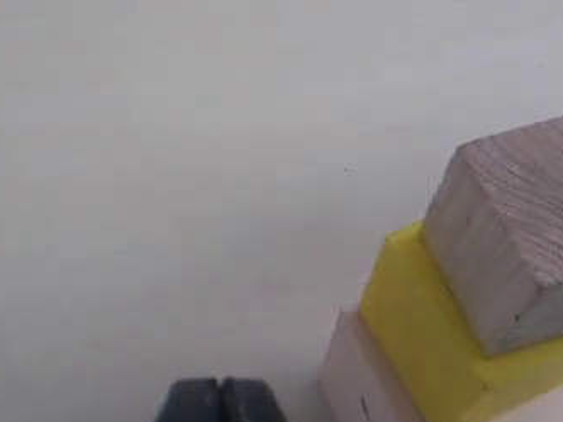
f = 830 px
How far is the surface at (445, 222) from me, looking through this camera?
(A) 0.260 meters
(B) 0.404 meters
A

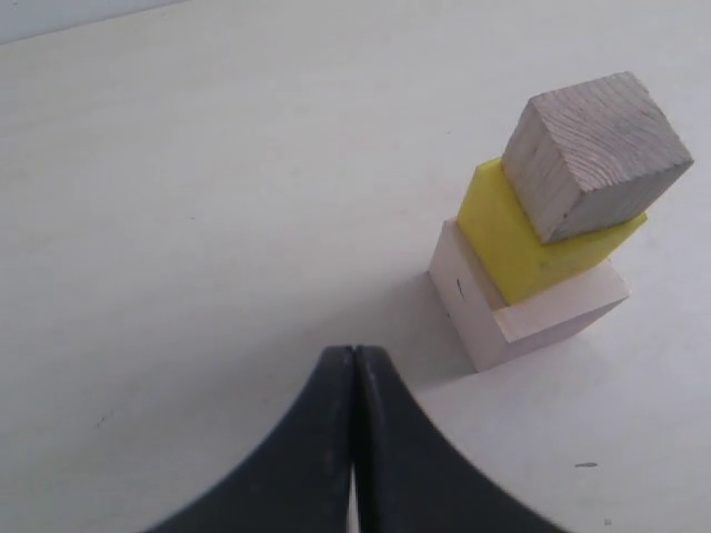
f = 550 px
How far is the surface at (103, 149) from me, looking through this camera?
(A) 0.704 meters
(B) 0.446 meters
B

